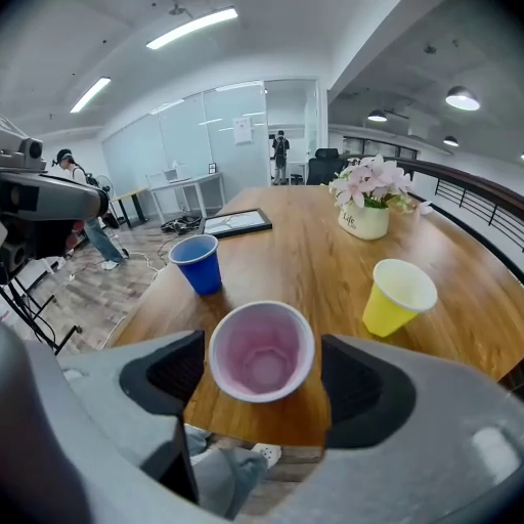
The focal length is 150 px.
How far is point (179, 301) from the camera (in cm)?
23.5
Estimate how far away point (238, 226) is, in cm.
41.9
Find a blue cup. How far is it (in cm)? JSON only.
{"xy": [198, 263], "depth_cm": 19.7}
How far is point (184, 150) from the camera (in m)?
2.663
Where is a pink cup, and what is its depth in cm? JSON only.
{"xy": [261, 352], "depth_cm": 14.5}
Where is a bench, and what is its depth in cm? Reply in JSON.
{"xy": [307, 256], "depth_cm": 30.2}
